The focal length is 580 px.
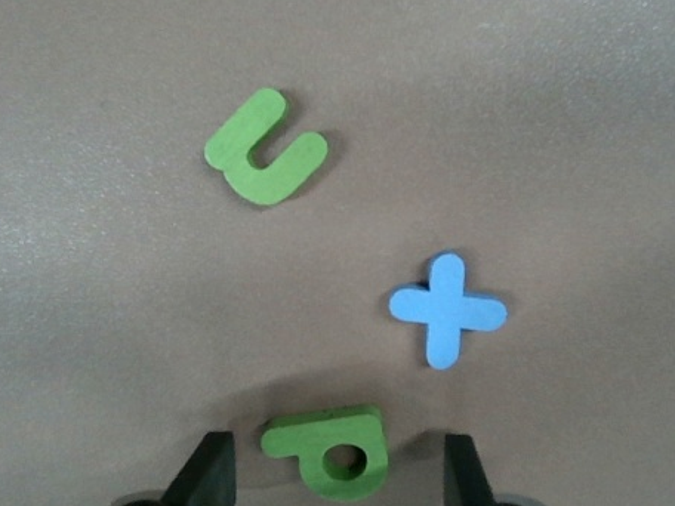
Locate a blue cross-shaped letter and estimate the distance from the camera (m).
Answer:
[446, 311], 0.142 m

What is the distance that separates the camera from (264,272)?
15.1 centimetres

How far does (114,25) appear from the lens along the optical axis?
14.3 cm

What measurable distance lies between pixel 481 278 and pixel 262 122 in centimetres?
6.8

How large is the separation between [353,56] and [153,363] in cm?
9.5

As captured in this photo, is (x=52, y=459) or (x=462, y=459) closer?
(x=462, y=459)

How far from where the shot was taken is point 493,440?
0.508ft

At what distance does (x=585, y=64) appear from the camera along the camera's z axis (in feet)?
0.460

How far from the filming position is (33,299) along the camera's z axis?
154 mm

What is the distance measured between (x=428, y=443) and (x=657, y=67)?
115 mm

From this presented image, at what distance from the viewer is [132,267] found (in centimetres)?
15.2

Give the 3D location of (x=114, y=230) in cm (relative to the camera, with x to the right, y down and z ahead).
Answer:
(-5.7, -0.6, 15.0)

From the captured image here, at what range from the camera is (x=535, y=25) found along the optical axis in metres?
0.139

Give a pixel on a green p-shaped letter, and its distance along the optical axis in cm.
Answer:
(332,453), 15.7 cm

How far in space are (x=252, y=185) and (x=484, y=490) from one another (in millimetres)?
89

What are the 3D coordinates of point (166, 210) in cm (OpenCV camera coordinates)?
(-4.3, -1.1, 14.9)

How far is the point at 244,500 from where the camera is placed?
16.0 centimetres
